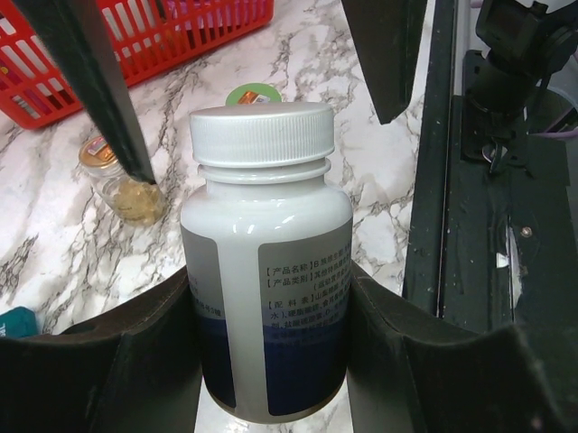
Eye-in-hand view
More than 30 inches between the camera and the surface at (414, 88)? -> no
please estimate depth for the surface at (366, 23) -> 4.1 inches
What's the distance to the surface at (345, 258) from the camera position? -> 3.9 inches
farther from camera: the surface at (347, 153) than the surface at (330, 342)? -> yes
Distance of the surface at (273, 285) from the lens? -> 3.4 inches
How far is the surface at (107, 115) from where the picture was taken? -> 3.1 inches
